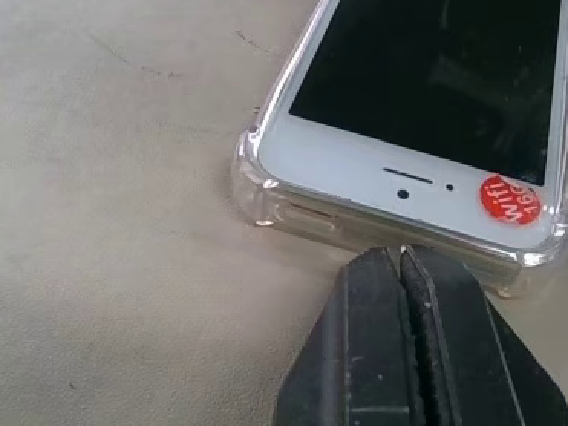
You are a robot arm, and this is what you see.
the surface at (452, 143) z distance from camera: 4.6 in
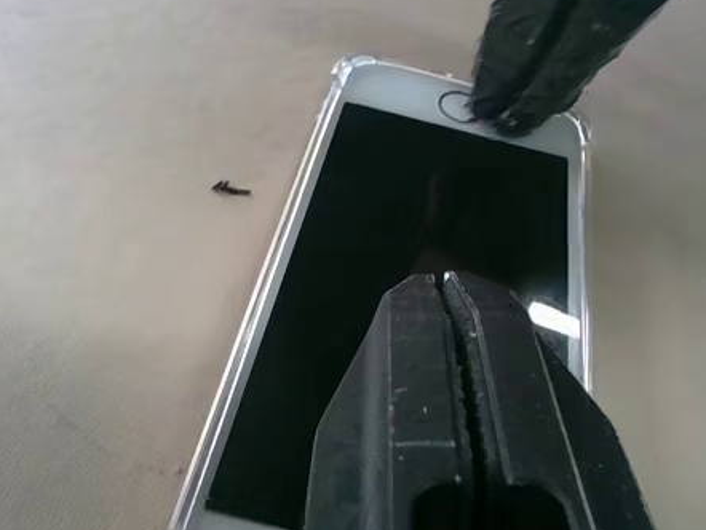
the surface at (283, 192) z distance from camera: 5.0 in
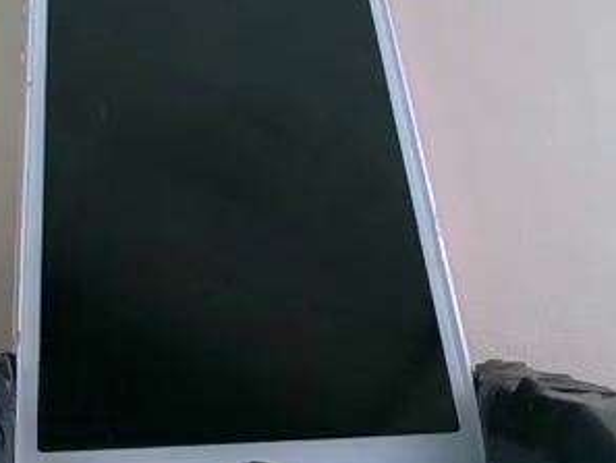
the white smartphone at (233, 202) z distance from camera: 4.2 in
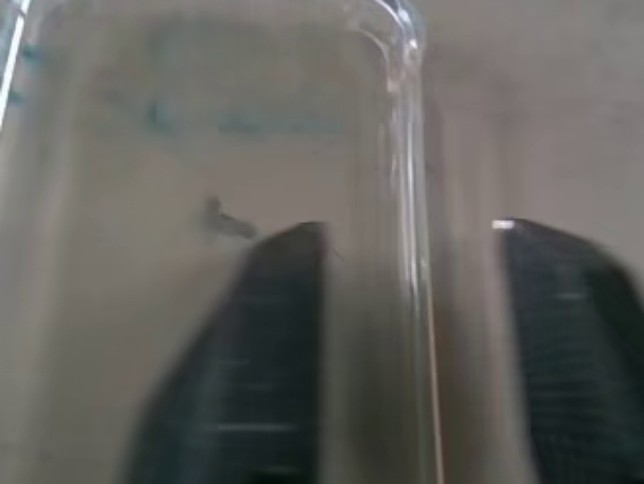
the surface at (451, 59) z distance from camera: 4.9 in
